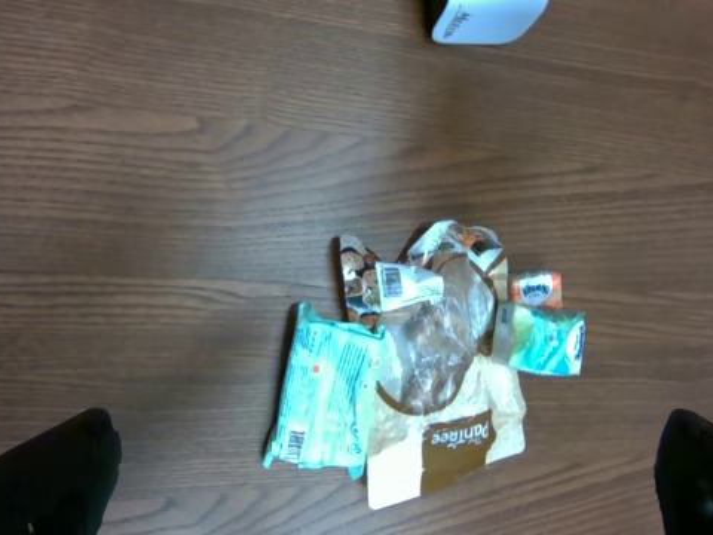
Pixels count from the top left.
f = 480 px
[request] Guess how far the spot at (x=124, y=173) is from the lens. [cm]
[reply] 35.1 cm
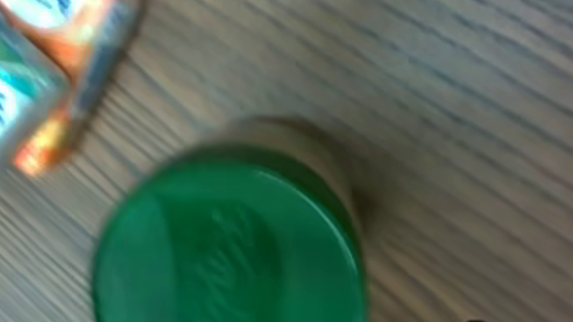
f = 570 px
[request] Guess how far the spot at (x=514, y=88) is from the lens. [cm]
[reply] 20.1 cm
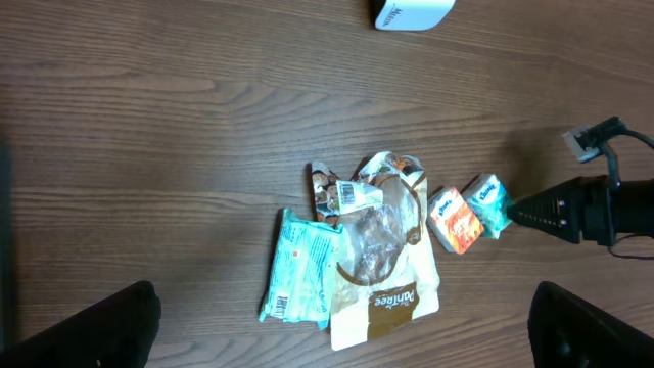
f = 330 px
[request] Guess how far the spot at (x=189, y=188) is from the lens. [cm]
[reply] 35.4 cm
